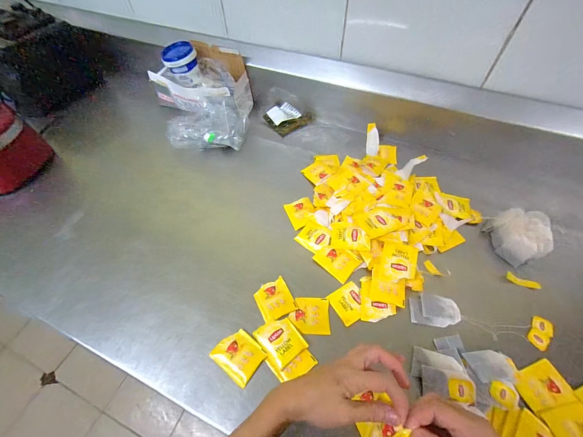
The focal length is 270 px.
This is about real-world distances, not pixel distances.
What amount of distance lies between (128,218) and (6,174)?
1.066 feet

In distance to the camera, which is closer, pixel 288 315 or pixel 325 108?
pixel 288 315

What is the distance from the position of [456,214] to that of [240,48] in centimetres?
64.4

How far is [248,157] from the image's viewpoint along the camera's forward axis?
0.649 metres

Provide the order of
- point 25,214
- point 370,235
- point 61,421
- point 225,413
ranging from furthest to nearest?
point 61,421
point 25,214
point 370,235
point 225,413

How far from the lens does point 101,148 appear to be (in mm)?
768

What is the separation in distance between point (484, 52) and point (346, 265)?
0.485 metres

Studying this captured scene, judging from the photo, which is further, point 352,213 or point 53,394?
point 53,394

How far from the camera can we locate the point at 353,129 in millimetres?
691

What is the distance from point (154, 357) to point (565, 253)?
75.4cm

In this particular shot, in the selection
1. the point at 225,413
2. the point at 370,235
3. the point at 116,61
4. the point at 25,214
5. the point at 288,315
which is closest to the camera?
the point at 225,413

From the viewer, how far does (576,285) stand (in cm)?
49.2

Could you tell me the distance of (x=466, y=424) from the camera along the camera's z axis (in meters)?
0.233

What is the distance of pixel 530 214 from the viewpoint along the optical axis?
0.481 m

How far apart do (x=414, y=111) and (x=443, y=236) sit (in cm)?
31.8

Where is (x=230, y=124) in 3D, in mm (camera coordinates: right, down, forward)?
(-142, -218, 621)

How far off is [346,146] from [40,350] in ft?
5.322

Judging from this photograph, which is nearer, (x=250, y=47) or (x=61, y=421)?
(x=250, y=47)

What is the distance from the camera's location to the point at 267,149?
667 millimetres

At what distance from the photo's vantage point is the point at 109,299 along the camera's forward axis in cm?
45.0

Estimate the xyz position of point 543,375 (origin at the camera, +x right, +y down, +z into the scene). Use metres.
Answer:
(0.365, 0.228, 0.386)

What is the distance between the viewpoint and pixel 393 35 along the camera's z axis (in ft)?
1.919

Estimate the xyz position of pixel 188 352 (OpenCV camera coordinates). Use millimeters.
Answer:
(-157, 205, 408)
